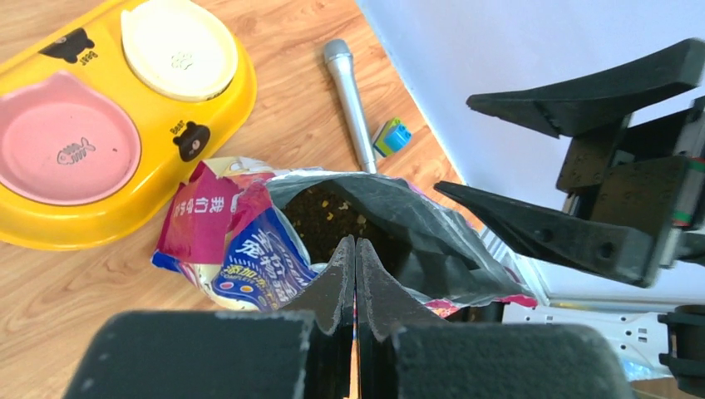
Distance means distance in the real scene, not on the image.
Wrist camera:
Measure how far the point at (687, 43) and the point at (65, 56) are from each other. 51.6cm
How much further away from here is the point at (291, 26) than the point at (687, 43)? 44.3cm
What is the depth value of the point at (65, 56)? 37.8cm
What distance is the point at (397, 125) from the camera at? 59.7cm
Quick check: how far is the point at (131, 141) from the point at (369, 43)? 46.9cm
